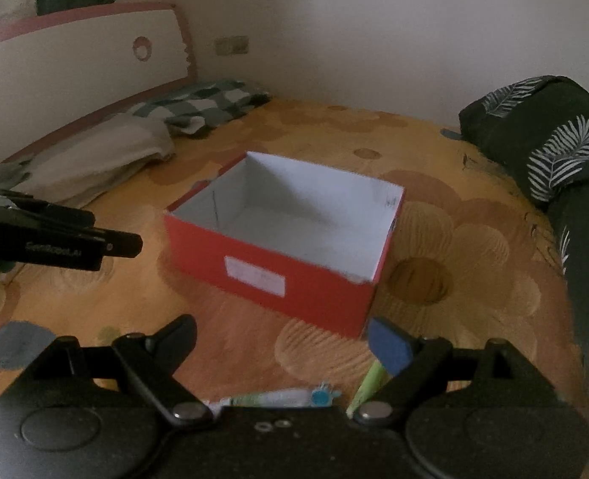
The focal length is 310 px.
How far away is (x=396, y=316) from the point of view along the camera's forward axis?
0.39 meters

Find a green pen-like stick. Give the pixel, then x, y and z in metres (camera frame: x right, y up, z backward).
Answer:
(369, 385), at (0.079, -0.150, -0.296)

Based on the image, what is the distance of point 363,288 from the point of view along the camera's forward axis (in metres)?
0.30

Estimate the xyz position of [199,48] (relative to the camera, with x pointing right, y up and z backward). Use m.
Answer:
(-0.450, 0.931, -1.284)

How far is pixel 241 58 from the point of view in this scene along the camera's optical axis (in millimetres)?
1265

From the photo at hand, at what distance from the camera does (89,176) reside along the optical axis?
604mm

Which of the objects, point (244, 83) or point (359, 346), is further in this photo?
point (244, 83)

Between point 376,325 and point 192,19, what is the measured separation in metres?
1.61

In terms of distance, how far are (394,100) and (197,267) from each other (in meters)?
1.09

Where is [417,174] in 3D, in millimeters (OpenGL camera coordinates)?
(297, 157, -711)

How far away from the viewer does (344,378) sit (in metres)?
0.32

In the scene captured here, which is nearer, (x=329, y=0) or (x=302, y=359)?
(x=302, y=359)

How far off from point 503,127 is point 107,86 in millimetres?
1330

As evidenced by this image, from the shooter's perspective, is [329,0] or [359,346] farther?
[329,0]

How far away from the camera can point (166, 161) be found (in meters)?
0.76

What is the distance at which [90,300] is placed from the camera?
0.39 meters

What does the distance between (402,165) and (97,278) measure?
706 mm

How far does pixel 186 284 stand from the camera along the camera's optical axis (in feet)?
1.38

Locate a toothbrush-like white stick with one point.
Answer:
(277,398)
